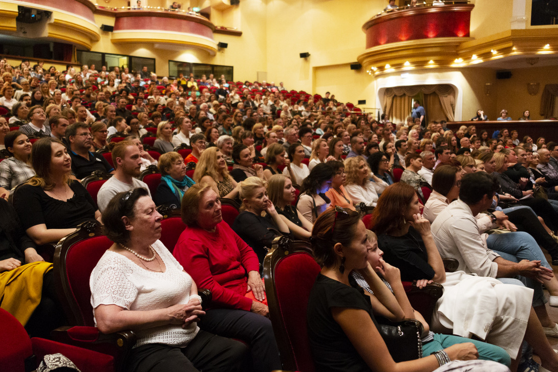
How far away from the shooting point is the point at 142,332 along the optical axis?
4.16 feet

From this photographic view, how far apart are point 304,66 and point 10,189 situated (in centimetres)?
1355

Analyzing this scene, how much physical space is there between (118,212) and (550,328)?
1983mm

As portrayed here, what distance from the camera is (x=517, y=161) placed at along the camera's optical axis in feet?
14.0

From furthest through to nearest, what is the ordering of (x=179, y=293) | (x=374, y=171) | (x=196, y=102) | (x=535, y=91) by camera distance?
1. (x=535, y=91)
2. (x=196, y=102)
3. (x=374, y=171)
4. (x=179, y=293)

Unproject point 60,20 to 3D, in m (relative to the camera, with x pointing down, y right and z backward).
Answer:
(-4.02, -5.31, -10.45)

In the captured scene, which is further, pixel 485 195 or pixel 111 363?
pixel 485 195

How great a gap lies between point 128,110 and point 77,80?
89.4 inches

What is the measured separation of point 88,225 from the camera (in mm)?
1464

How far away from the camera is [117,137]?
4.05 m

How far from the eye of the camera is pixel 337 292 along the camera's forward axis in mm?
1097

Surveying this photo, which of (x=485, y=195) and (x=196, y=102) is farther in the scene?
(x=196, y=102)

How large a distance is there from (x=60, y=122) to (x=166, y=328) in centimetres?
263

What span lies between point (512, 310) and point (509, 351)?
142mm

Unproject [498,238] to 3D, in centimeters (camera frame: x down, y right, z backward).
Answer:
(28, 118, -238)

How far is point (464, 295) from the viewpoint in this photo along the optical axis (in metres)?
1.61

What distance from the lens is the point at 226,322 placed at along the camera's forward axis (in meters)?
1.49

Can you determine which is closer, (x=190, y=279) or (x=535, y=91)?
(x=190, y=279)

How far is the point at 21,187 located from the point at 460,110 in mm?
10759

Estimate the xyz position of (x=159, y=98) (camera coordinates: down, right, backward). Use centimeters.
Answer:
(-161, -219, -796)

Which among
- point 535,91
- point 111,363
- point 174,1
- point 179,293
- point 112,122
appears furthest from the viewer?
point 174,1

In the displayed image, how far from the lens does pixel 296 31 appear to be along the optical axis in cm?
1506

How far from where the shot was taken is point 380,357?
1078mm
